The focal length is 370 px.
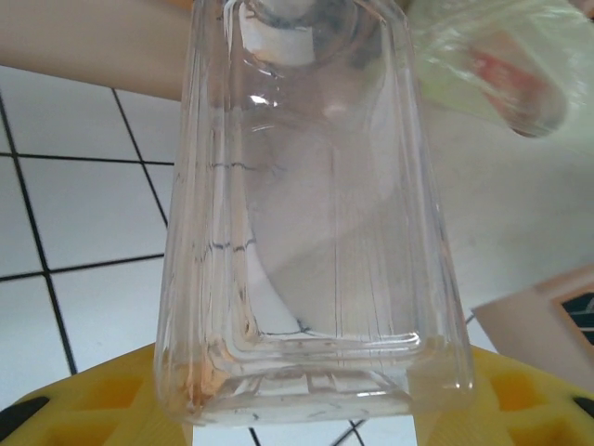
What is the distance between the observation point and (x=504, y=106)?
204mm

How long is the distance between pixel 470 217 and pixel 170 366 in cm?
22.2

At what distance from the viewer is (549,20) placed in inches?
7.29

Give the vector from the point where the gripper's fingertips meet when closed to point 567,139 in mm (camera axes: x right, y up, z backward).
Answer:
(148, 81, -105)

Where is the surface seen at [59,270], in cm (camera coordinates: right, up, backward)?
(-16.1, -3.1, -24.9)

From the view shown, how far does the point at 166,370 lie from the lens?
0.239 ft

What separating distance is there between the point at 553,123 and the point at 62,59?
393 mm

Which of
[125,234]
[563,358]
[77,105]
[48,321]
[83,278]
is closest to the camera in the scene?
[48,321]

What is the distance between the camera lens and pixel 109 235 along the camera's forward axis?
11.27 inches

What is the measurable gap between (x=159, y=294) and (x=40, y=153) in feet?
0.48

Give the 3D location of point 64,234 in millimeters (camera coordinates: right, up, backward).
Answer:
(-167, -7, -264)

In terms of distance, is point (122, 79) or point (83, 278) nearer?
point (83, 278)

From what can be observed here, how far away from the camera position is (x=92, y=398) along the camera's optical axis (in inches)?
2.49

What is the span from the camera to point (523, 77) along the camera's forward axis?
19.3 centimetres

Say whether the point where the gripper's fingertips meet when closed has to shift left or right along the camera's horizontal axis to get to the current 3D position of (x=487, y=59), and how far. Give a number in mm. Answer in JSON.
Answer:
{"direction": "right", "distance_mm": 103}

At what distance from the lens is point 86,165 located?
0.31 metres

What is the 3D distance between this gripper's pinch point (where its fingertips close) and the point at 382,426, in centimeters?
2.7

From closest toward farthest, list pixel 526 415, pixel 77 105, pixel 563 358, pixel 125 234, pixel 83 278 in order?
pixel 526 415 < pixel 83 278 < pixel 125 234 < pixel 77 105 < pixel 563 358

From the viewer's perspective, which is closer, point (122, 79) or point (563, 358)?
point (122, 79)

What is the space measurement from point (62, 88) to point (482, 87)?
34.7cm

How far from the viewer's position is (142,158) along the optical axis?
35.2 centimetres

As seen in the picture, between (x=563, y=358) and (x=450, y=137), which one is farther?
(x=563, y=358)

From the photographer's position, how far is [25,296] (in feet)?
0.75

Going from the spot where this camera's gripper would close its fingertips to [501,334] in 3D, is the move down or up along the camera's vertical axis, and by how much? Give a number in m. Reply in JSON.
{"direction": "down", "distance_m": 0.165}

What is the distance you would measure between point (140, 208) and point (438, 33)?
260 millimetres

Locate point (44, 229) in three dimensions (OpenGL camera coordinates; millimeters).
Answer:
(-177, -3, -257)

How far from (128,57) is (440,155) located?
0.32m
